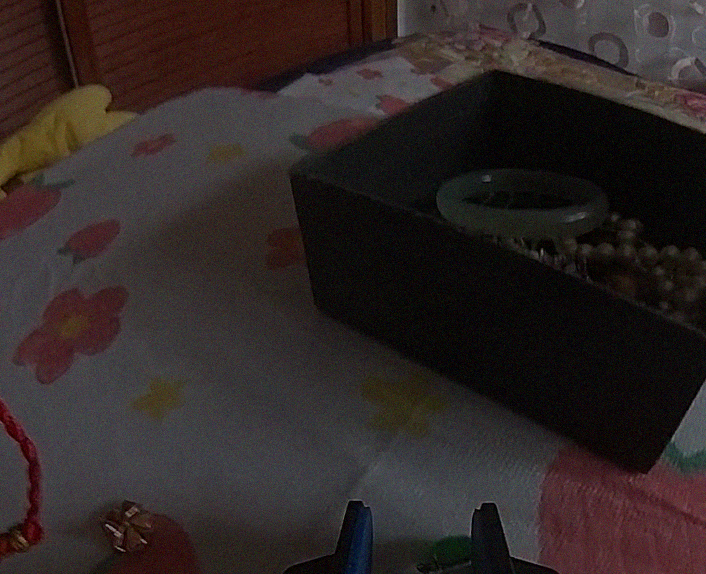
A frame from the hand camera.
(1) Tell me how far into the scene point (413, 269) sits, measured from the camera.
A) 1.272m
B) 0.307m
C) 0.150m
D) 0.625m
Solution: C)
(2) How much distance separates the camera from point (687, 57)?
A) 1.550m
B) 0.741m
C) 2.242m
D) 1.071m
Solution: A)
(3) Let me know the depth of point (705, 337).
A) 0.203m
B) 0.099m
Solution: B)
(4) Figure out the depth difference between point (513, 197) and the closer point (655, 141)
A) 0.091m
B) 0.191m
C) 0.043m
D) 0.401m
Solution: C)
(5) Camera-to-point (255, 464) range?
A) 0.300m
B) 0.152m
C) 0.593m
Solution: B)
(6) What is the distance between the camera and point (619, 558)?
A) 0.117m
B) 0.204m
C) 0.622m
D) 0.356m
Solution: A)
